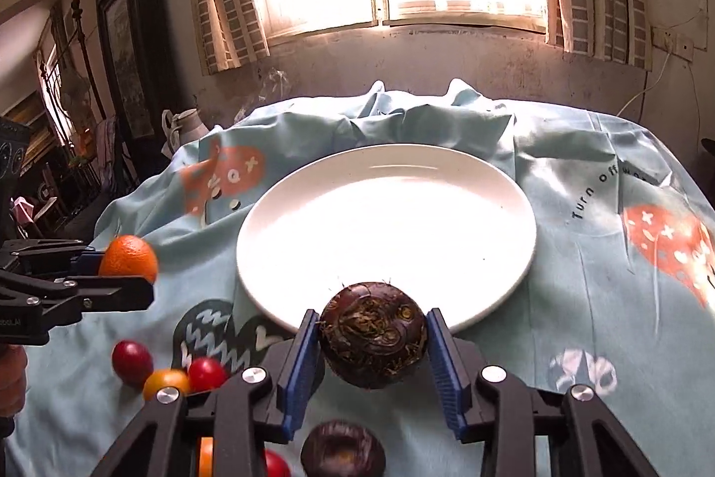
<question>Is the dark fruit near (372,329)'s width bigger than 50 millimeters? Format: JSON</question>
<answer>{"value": false}</answer>
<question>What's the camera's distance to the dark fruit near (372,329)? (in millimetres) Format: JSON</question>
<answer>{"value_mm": 105}</answer>
